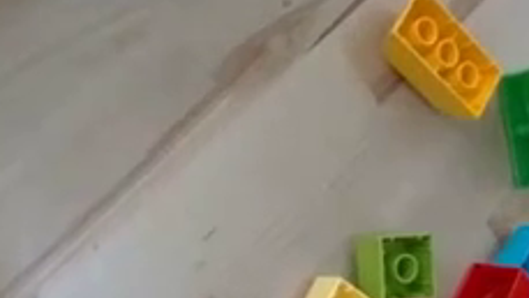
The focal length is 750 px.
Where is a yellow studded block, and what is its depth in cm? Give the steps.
Location: (437, 56)
Endpoints: (399, 14), (485, 108)
Size in the image = sqrt((485 - 399)^2 + (108 - 14)^2) = 127 px
True size ≈ 6.3 cm
Depth = focal length * true size / size in the image = 750 * 6.3 / 127 = 37.2 cm
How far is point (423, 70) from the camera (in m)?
0.356
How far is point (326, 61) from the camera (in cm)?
35.2
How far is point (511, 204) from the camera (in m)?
0.412
